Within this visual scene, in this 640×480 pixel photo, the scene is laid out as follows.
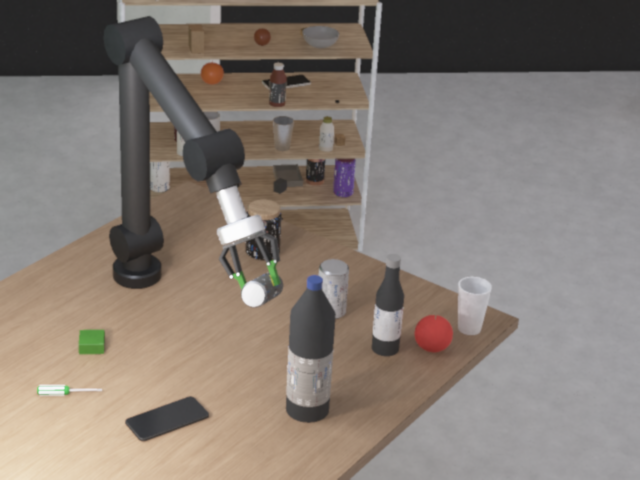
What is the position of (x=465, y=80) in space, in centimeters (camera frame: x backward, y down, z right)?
(-603.0, -71.9, 65.6)

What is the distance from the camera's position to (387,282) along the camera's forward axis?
279.4 centimetres

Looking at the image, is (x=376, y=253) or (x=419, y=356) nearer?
(x=419, y=356)

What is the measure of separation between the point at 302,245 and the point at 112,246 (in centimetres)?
47.7

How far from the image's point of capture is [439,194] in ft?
16.712

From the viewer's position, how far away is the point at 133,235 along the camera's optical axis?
2989 millimetres

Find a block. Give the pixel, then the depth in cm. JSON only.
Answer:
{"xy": [91, 342], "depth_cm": 281.3}

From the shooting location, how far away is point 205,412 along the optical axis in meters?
2.661

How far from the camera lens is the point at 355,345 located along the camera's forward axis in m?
2.900

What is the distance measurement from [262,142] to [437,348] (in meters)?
1.859

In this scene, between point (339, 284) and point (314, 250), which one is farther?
point (314, 250)

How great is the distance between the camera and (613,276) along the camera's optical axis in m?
4.647

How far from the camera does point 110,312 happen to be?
296.0 centimetres

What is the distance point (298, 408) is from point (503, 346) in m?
1.717

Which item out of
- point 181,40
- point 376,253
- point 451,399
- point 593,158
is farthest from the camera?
point 593,158

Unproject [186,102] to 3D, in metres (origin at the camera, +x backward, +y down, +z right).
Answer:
(-2.682, -0.276, -0.268)

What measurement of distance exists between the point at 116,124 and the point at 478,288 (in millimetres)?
2834

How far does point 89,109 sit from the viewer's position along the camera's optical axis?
5.573m
